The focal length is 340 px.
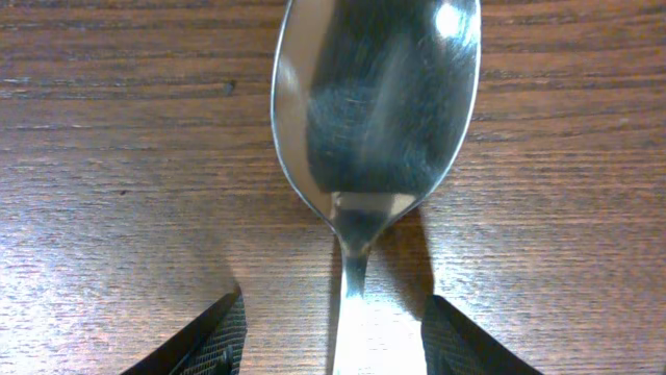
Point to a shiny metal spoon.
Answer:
(375, 104)

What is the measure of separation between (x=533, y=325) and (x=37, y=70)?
0.148 meters

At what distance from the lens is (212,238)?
0.091m

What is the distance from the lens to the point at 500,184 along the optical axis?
0.087 metres

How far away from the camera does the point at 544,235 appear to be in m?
0.092

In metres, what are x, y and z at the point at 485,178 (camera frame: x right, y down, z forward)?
(0.040, -0.002, 0.086)

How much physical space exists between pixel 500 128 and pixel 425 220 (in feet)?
0.096

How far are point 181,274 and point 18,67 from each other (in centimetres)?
6.2

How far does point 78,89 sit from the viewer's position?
0.078m

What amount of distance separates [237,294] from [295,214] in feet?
0.096

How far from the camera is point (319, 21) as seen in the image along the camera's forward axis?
0.070m

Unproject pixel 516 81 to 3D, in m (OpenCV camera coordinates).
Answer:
(0.044, -0.025, 0.079)

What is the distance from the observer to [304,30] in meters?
0.070

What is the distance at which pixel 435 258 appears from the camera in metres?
0.094

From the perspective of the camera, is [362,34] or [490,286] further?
[490,286]

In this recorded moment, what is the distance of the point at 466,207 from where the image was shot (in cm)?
8.9

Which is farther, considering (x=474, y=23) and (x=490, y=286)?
(x=490, y=286)
